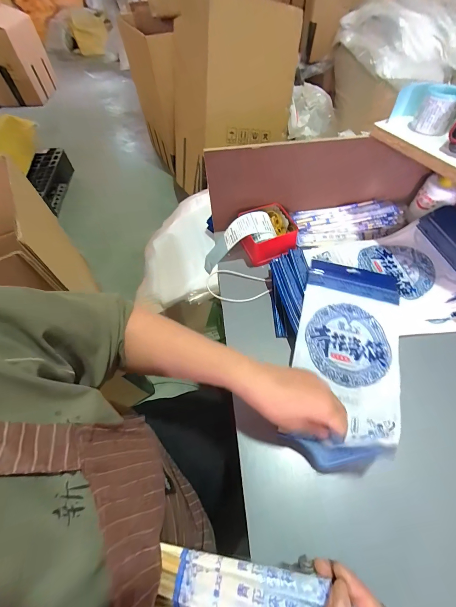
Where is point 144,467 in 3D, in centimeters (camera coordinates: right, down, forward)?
(-7.2, 14.3, 26.6)

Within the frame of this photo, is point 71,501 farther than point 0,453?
Yes

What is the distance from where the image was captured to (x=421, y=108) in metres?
0.40

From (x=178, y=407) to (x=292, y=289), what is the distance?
0.30 metres

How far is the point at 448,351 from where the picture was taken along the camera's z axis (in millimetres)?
460

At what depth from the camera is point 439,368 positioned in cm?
47.3

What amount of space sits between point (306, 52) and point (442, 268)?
4.232ft

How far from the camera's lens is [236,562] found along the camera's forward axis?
27.4cm

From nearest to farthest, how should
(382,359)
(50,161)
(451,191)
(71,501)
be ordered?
(71,501) < (382,359) < (451,191) < (50,161)

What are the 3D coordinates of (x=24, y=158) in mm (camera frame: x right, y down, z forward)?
(-1121, -818, 1564)

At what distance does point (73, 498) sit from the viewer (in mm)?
216

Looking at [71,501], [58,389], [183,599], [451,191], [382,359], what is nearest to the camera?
[71,501]

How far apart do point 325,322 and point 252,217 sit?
243 mm

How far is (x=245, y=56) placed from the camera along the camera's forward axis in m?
1.03

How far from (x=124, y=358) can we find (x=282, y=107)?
1.52m

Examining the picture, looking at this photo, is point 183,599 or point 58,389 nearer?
point 58,389

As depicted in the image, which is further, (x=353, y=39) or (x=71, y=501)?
(x=353, y=39)

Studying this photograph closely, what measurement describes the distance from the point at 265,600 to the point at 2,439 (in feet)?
0.78

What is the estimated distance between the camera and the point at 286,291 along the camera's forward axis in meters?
0.47

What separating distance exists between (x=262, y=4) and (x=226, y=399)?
1.17 meters

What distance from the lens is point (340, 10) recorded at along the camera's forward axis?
3.240 ft

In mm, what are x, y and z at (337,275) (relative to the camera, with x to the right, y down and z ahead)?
(189, -51, 461)

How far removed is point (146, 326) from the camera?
1.170ft
